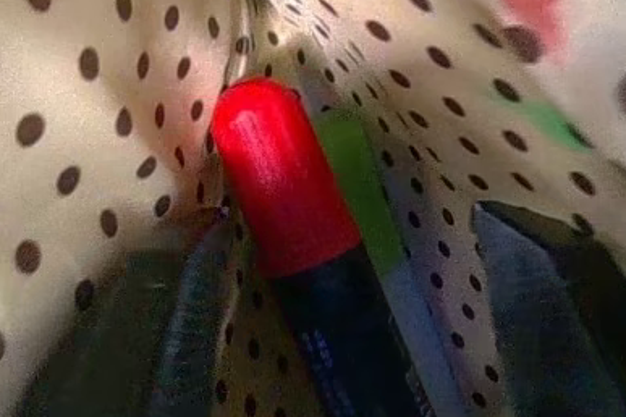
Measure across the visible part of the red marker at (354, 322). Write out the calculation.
Real size ~ 1.8 cm
Opposite edges: (299, 347), (388, 308)
Apparent size = sqrt((388 - 299)**2 + (347 - 308)**2) = 97 px
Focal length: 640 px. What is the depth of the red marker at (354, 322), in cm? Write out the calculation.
Distance from the camera = focal length * real size / apparent size = 640 * 1.8 / 97 = 11.9 cm
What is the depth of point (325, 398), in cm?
12.1
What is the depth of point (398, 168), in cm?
13.7
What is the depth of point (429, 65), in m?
0.098
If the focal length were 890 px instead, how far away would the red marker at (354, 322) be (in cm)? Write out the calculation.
Distance from the camera = focal length * real size / apparent size = 890 * 1.8 / 97 = 16.5 cm
